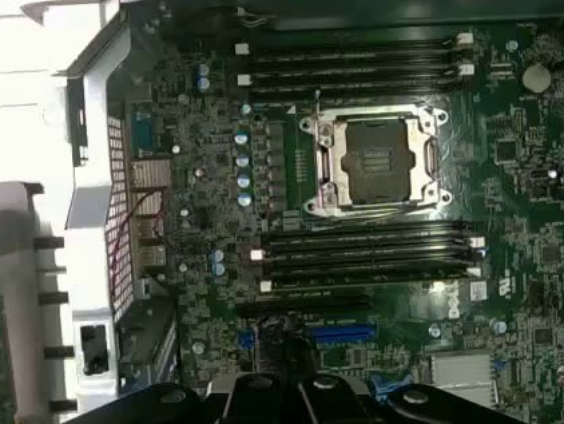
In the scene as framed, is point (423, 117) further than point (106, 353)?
Yes

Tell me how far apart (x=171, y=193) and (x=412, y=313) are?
0.610 ft

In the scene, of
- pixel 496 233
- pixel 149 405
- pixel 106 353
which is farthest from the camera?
pixel 496 233

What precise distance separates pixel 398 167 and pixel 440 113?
4.7cm

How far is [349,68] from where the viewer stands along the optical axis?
35.4 centimetres

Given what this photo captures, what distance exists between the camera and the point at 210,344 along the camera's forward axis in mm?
366

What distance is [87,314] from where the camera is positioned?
0.684 feet

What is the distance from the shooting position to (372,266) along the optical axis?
0.37 metres

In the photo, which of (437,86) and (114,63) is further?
(437,86)

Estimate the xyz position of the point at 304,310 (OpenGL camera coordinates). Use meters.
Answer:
(0.015, -0.068, -0.366)

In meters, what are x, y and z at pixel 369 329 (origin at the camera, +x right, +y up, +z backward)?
(0.060, -0.081, -0.369)

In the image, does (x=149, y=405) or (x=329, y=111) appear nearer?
(x=149, y=405)

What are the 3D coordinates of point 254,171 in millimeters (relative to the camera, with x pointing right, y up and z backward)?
(-19, 27, -356)

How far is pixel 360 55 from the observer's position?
35.3cm

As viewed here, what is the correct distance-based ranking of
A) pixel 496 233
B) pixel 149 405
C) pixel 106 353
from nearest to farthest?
pixel 149 405, pixel 106 353, pixel 496 233

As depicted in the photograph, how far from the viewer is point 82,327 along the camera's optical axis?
20.9 cm

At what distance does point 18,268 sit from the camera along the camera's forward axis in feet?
1.20

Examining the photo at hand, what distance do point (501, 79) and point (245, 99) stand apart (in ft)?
0.58

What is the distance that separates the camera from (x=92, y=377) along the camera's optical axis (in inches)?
8.31

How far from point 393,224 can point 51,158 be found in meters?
0.23

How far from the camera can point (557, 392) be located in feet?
1.27

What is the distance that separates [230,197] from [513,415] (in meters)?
0.25

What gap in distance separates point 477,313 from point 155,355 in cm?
22.7
